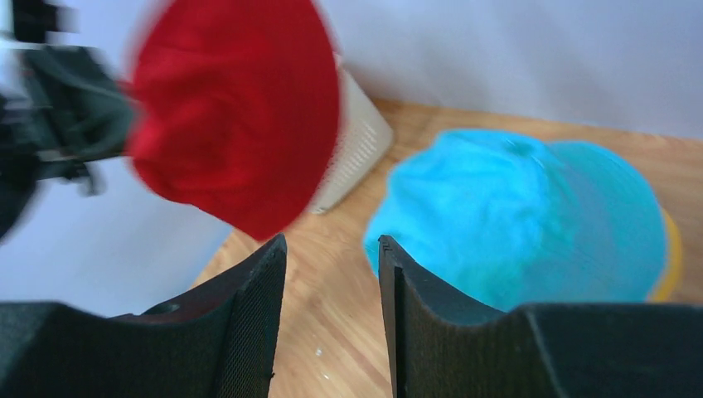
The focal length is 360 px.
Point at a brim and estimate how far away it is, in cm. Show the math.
Pixel: (631, 209)
Edge pixels: (590, 144), (651, 291)
Size in pixels = sqrt((651 - 590)^2 + (291 - 144)^2) = 159 px
Real size ≈ 12.6 cm
Distance from the camera = focal length * real size / size in pixels = 360 * 12.6 / 159 = 28.5 cm
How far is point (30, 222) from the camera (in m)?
0.721
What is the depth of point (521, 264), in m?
0.213
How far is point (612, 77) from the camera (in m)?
0.390
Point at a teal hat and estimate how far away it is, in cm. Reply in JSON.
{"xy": [526, 217], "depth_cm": 21.9}
